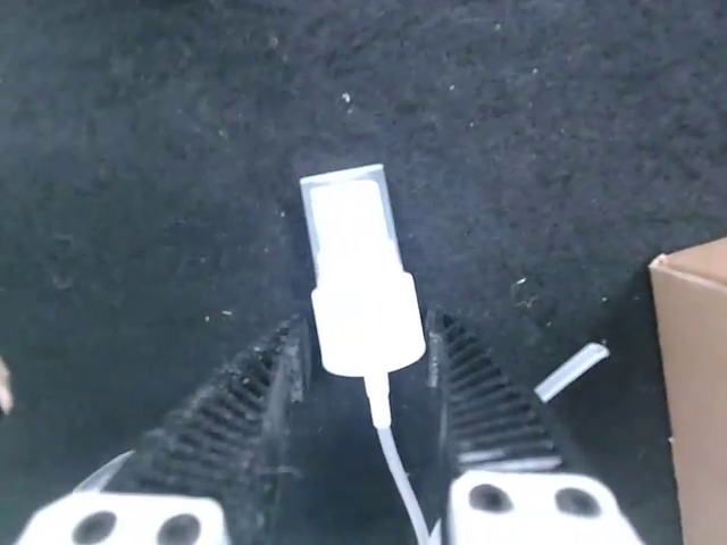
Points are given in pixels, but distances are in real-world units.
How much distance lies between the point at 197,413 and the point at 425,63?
0.288ft

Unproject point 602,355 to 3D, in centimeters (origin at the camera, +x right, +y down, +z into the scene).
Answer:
(6.3, 2.3, 13.3)

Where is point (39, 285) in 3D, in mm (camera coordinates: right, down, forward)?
(-76, 5, 124)

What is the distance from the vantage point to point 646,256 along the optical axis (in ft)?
0.42

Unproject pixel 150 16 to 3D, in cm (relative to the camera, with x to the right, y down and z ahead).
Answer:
(-4.4, -5.4, 11.1)

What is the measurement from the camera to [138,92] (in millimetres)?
115

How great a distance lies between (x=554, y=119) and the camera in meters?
0.12

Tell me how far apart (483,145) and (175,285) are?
80 mm

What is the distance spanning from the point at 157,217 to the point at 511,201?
0.275 feet

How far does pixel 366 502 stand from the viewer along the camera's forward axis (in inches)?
5.47

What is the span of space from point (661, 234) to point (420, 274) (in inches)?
2.33

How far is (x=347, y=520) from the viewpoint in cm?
14.0

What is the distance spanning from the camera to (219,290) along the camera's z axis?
125 mm

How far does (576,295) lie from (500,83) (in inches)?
2.16

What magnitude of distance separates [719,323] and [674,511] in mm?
71

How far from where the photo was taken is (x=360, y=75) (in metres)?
0.12

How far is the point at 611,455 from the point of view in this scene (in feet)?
0.46

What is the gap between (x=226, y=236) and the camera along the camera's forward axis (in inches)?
4.83
